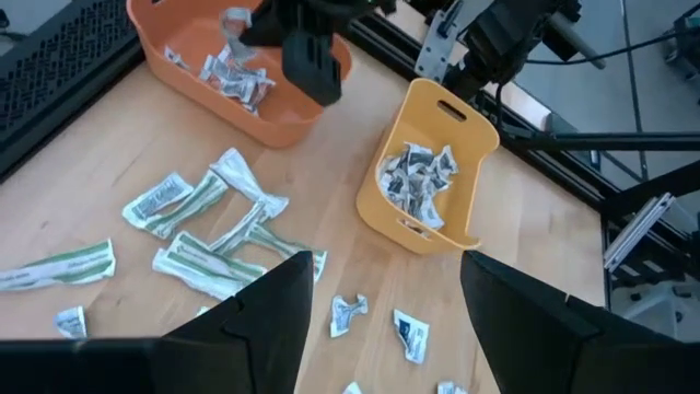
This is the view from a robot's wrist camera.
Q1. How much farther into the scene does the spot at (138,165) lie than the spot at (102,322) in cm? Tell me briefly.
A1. Estimated 5.7 centimetres.

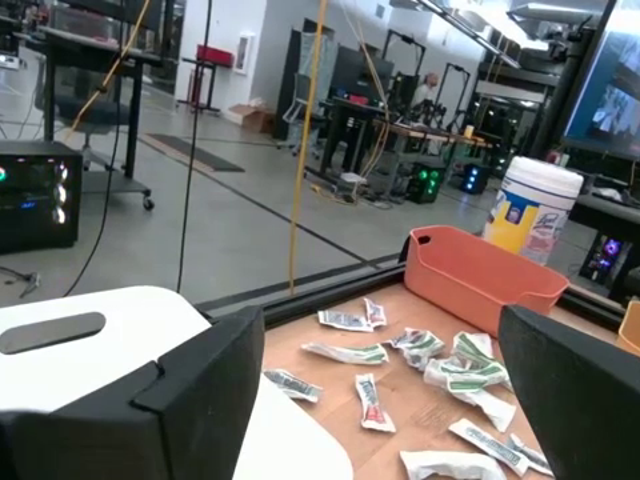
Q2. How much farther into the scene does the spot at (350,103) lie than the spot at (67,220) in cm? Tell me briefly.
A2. Estimated 205.8 centimetres.

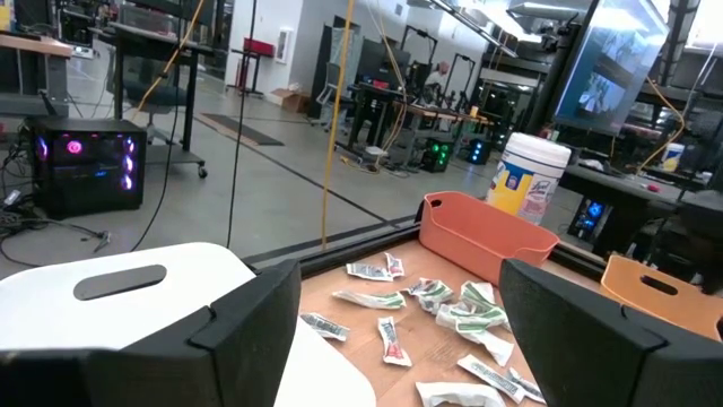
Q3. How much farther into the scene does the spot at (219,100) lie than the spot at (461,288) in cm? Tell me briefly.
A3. Estimated 465.7 centimetres.

